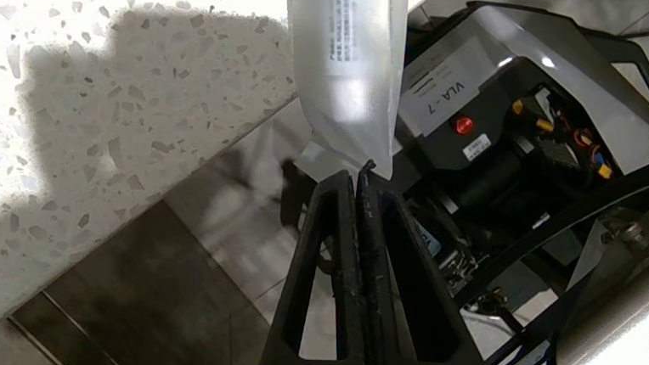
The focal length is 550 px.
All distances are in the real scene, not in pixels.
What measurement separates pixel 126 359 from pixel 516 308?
724 millimetres

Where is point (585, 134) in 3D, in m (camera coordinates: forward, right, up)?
(0.927, 0.429, 0.078)

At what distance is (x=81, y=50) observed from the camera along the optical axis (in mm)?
137

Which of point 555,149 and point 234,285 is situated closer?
point 555,149

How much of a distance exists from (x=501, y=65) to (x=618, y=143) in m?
0.252

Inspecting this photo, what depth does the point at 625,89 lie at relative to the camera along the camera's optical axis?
87.8cm

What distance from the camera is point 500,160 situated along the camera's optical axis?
91.2 cm

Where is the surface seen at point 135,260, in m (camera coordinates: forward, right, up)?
(1.083, -0.377, -0.155)

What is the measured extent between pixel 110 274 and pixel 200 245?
181 millimetres

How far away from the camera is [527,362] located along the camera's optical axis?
214 mm

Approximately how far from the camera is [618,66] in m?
0.897

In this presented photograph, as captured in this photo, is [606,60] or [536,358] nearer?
[536,358]

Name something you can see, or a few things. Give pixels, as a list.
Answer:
- long clear-wrapped stick (345, 32)

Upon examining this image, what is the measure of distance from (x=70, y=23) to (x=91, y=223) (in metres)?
0.051

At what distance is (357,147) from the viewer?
0.458 feet

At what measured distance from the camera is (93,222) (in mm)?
147

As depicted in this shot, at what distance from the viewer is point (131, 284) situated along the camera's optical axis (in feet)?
3.533

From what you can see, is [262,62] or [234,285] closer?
[262,62]
